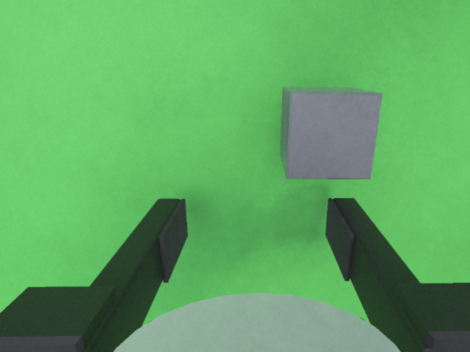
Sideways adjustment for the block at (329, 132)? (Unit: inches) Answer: right 1.1 inches
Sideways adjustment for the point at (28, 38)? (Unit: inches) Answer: left 4.1 inches
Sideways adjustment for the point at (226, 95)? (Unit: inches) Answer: left 0.6 inches
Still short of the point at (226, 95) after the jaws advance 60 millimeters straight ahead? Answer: nope
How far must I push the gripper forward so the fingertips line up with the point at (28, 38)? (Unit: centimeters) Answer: roughly 2.4 centimeters
